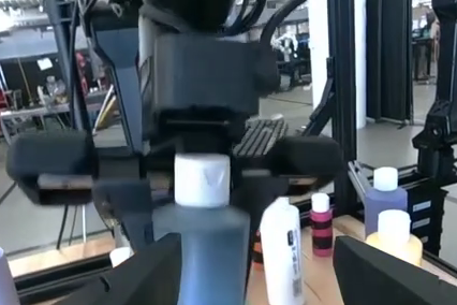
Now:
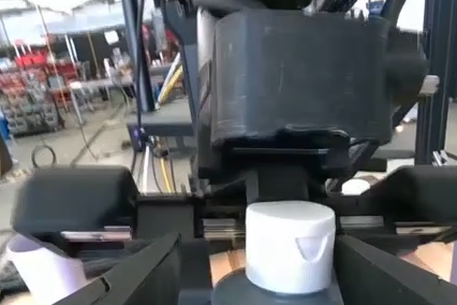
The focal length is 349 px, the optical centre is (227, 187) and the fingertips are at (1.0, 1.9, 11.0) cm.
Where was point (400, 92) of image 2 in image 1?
[264, 85]
